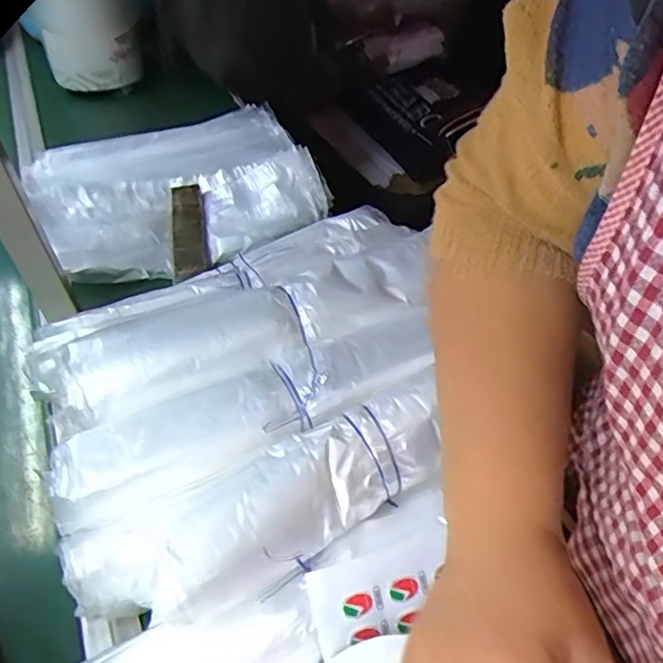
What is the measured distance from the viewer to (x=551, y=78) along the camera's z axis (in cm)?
26.4

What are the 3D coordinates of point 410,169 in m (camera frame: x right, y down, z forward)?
(0.188, -0.387, 1.411)

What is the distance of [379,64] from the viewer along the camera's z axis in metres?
2.530

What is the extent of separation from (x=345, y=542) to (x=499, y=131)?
285 millimetres

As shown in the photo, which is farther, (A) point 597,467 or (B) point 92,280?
(B) point 92,280

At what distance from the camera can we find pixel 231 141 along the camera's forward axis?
3.044 ft

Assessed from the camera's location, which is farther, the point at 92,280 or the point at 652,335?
the point at 92,280

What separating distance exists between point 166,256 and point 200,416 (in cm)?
33.9

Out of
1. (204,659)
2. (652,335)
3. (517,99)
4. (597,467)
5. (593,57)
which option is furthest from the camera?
(204,659)

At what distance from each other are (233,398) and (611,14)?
0.337 metres

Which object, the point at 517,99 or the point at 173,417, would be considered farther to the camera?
the point at 173,417

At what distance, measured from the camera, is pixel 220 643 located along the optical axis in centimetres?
36.8

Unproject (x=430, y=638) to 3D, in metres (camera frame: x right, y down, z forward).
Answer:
(0.044, 0.137, 0.264)

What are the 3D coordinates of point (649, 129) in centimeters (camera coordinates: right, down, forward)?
(11.6, -7.3, 21.5)

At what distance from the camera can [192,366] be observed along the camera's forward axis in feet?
1.606

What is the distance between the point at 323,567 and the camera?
1.302 feet

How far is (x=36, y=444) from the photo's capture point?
0.550 meters

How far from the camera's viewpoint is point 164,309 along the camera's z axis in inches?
20.58

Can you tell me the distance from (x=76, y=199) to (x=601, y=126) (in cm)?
68.6

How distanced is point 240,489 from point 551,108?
11.46 inches

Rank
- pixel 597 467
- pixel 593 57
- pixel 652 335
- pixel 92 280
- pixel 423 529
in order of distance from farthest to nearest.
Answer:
1. pixel 92 280
2. pixel 423 529
3. pixel 597 467
4. pixel 593 57
5. pixel 652 335

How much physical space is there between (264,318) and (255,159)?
1.589 ft

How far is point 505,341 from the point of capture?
0.988 ft
